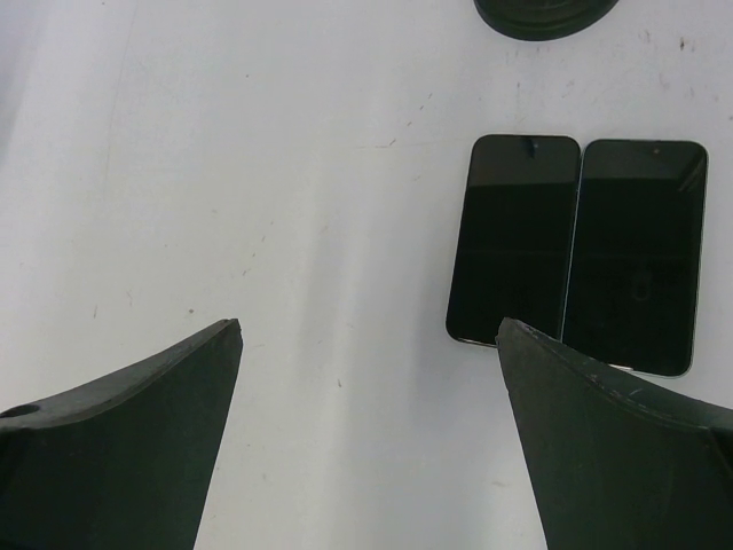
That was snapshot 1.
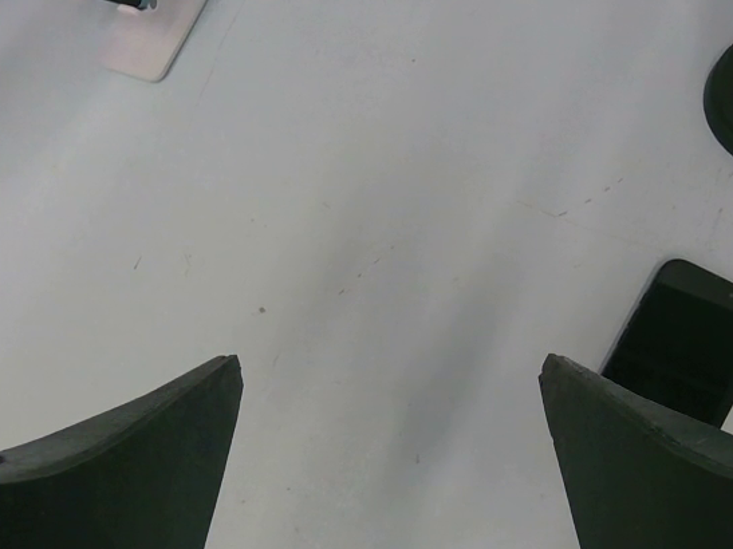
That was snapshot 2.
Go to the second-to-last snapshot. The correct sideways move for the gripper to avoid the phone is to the left.
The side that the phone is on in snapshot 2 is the right.
